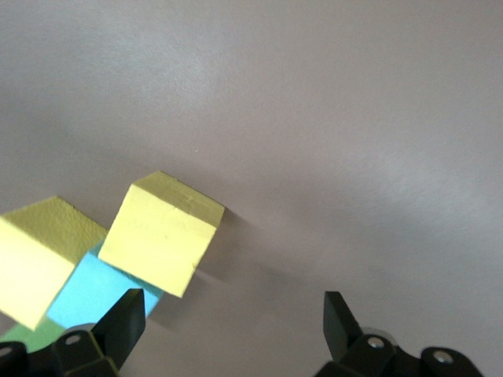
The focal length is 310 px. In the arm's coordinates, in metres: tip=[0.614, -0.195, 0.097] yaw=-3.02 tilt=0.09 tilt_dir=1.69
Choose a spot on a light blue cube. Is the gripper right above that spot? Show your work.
Light blue cube: at (97, 284)
Spot straight below the gripper: (242, 242)
Error right in the image ≈ -0.099 m
Error up in the image ≈ -0.008 m
Image right, in the arm's axes = (cos(yaw), sin(yaw)) = (cos(-3.02), sin(-3.02)) = (-0.993, -0.121)
Image up, in the arm's axes = (-sin(yaw), cos(yaw)) = (0.121, -0.993)
Move = error right × image right + error up × image up = -0.099 × (-0.993, -0.121) + (-0.008) × (0.121, -0.993) = (0.097, 0.020) m
Target = tip + move = (0.614, -0.195) + (0.097, 0.020) = (0.711, -0.175) m
Length of the move = √(0.097² + 0.020²) = 0.099 m
Lined up (within 0.02 m)? 0.099 ≥ 0.02, so no
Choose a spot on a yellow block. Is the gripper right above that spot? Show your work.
Yellow block: at (165, 225)
Spot straight below the gripper: (242, 242)
Error right in the image ≈ -0.047 m
Error up in the image ≈ 0.033 m
Image right, in the arm's axes = (cos(yaw), sin(yaw)) = (cos(-3.02), sin(-3.02)) = (-0.993, -0.121)
Image up, in the arm's axes = (-sin(yaw), cos(yaw)) = (0.121, -0.993)
Move = error right × image right + error up × image up = -0.047 × (-0.993, -0.121) + 0.033 × (0.121, -0.993) = (0.051, -0.027) m
Target = tip + move = (0.614, -0.195) + (0.051, -0.027) = (0.665, -0.222) m
Length of the move = √(0.051² + (-0.027)²) = 0.058 m
Lined up (within 0.02 m)? 0.058 ≥ 0.02, so no
